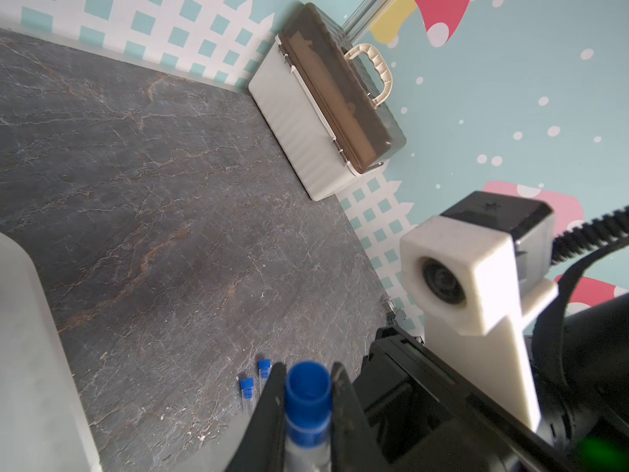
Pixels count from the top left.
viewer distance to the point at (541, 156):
0.526 m.
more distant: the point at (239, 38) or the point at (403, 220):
The point at (403, 220).
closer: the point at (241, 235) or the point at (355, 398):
The point at (355, 398).
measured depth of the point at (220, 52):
0.524 m.
